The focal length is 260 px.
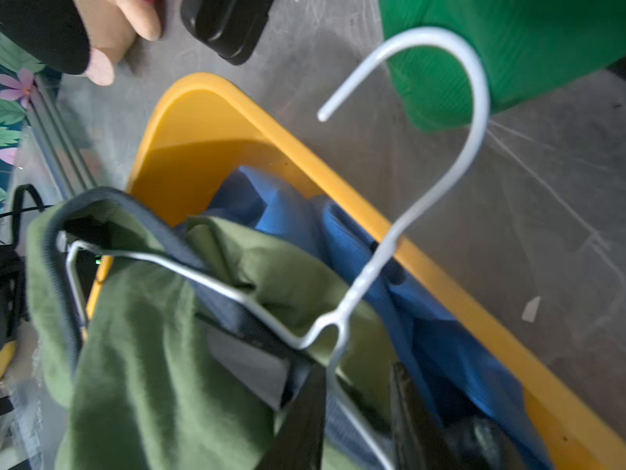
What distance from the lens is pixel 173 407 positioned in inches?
4.71

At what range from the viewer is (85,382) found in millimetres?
130

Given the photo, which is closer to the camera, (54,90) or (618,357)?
(618,357)

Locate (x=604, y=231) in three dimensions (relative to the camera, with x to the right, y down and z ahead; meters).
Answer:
(0.137, -0.001, 0.105)

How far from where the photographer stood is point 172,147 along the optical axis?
18.1cm

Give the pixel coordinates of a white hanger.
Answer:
(475, 135)

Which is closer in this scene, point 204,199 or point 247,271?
point 247,271

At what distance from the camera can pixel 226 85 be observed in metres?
0.130

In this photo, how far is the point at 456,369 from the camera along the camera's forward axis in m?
0.117

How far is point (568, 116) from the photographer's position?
0.109m

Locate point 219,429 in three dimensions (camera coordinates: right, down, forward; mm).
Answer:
(-34, 68, 106)

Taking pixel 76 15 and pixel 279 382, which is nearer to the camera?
pixel 279 382

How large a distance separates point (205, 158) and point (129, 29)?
207 millimetres

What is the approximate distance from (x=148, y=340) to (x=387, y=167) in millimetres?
149

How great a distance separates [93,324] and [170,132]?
0.104m

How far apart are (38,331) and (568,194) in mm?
276

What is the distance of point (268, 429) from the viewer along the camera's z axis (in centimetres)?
6.8

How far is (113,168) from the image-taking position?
35.7 cm
